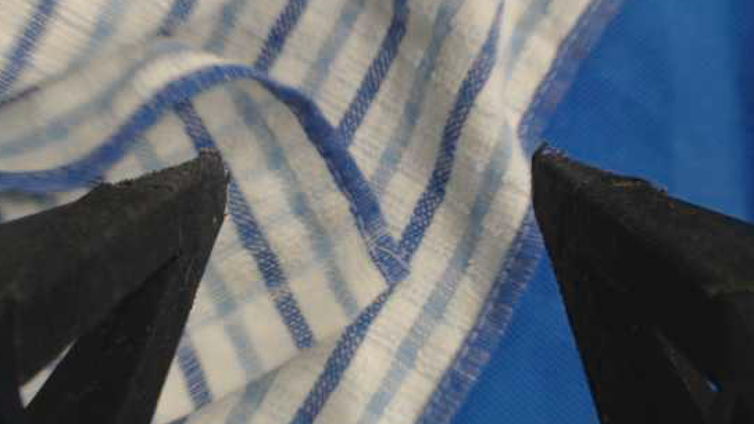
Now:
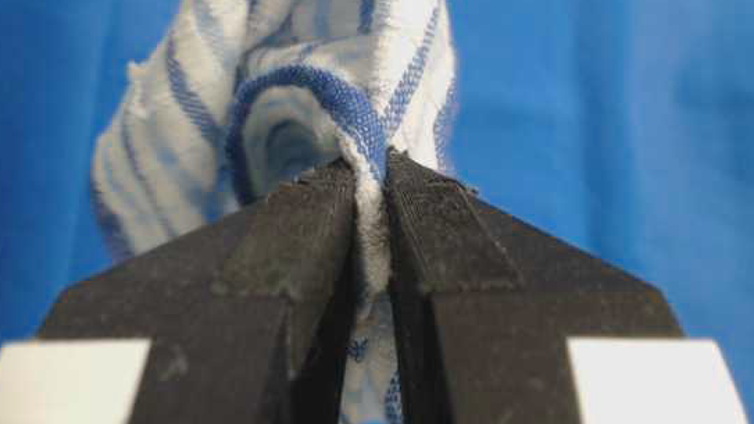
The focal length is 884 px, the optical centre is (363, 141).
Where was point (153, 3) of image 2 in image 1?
out of view
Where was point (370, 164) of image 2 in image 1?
moved
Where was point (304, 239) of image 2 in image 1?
on the gripper
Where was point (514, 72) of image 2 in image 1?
out of view
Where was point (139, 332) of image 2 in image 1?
on the gripper
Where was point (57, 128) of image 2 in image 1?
out of view
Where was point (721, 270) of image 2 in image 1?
out of view
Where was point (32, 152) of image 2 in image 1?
out of view
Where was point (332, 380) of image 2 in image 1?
on the gripper
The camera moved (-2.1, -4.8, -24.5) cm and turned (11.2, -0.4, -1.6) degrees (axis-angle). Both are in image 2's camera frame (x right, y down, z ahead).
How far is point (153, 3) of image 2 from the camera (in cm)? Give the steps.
In image 1: out of view, so can't triangulate
Estimated depth ≈ 52.6 cm
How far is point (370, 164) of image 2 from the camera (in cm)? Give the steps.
In image 1: it moved, so can't triangulate
Estimated depth ≈ 13.7 cm
